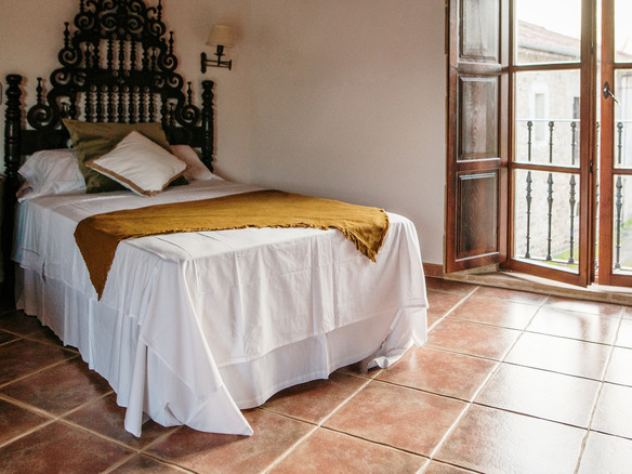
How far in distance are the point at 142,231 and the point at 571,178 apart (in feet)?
10.4

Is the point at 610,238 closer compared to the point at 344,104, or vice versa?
the point at 610,238

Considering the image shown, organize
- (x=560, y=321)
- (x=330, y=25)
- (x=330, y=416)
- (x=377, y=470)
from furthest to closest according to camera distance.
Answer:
1. (x=330, y=25)
2. (x=560, y=321)
3. (x=330, y=416)
4. (x=377, y=470)

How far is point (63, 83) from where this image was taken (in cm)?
447

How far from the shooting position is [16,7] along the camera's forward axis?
4.25 m

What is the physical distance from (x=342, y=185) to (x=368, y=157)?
326 millimetres

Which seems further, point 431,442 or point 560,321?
point 560,321

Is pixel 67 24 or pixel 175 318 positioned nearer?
pixel 175 318

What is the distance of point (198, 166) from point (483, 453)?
3137 mm

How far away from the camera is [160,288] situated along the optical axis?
96.7 inches

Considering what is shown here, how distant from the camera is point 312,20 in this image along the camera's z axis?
513cm

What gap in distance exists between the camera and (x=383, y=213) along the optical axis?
10.9 feet

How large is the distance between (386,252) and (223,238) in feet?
2.78

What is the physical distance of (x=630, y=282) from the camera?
14.0 ft

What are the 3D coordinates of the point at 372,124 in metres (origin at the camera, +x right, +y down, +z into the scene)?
(0.42, -0.83, 4.94)

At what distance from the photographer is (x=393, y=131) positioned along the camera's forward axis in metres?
4.83

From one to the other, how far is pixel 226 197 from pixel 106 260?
4.13 feet

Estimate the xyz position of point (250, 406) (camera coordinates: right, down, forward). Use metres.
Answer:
(-0.27, 0.69, 2.73)

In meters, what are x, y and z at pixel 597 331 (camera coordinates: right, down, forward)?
(1.56, 0.52, 3.60)

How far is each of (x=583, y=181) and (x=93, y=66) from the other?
3325 millimetres

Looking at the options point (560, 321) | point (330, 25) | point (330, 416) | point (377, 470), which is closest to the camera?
point (377, 470)

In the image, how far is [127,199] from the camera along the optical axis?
3845 mm

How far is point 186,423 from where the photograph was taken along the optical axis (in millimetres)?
2554
